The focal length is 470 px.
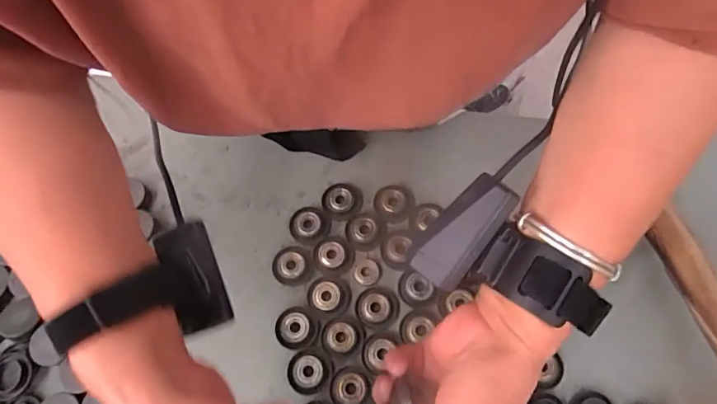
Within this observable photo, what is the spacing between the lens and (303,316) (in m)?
0.369

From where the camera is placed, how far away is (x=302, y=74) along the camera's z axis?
23.7 centimetres

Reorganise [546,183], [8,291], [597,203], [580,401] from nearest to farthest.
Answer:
[597,203], [546,183], [580,401], [8,291]

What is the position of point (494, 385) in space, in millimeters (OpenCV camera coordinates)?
(69, 92, 238)

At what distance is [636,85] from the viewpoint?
225 mm

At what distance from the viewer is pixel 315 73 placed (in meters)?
0.236

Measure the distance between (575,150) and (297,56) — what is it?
0.152m

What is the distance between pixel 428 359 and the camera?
29.2 centimetres

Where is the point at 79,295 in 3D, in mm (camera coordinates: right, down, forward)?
(-132, 44, 224)

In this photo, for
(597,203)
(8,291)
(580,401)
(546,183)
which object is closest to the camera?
(597,203)

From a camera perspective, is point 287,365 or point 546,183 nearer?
point 546,183

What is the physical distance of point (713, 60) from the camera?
0.212 m

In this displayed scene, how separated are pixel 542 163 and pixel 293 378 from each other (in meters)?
0.233

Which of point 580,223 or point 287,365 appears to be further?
point 287,365

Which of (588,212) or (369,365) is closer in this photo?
(588,212)

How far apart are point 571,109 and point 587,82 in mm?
16

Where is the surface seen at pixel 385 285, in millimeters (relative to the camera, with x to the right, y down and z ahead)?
(22, 68, 384)

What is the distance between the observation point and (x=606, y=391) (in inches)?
13.53

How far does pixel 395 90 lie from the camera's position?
0.825 ft

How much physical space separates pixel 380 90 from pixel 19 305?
1.132ft

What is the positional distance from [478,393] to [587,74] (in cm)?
17.9

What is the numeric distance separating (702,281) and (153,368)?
14.11 inches

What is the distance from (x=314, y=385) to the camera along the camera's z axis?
13.83 inches
